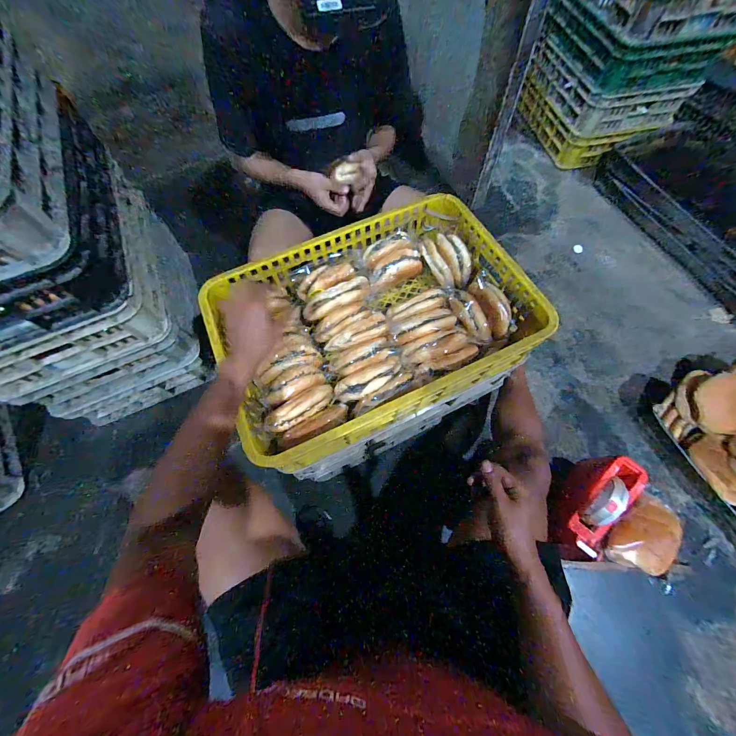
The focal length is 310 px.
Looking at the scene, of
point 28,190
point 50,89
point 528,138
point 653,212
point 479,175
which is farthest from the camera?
point 528,138

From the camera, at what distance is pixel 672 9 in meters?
1.013

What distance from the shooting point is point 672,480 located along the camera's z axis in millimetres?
825

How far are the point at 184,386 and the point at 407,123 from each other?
1117 mm

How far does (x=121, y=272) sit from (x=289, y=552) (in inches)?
26.24

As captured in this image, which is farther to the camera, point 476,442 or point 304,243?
point 476,442

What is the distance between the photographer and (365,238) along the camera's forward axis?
0.726 metres

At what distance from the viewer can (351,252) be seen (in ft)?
2.402

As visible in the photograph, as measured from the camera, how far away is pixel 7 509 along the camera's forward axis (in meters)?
0.895

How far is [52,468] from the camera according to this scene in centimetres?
93.9

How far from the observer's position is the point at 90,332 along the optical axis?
0.658m

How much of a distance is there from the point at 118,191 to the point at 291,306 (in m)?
0.532

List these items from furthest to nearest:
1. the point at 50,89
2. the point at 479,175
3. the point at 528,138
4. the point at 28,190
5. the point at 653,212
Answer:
the point at 528,138 → the point at 653,212 → the point at 479,175 → the point at 50,89 → the point at 28,190

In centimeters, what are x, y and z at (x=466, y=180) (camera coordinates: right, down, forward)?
(35.0, -66.8, 110.8)

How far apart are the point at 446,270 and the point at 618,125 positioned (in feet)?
3.747

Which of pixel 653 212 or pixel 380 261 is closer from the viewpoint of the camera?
pixel 380 261

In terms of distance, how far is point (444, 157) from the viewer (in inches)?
42.62

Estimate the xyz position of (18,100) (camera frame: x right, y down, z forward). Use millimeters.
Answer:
(-621, -475, 553)

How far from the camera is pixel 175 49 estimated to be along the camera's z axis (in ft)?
2.981

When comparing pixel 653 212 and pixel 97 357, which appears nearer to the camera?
pixel 97 357

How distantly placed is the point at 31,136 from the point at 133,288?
0.917 ft

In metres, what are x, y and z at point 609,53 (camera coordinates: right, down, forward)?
(0.856, -1.114, 1.102)

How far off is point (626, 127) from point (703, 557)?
58.05 inches
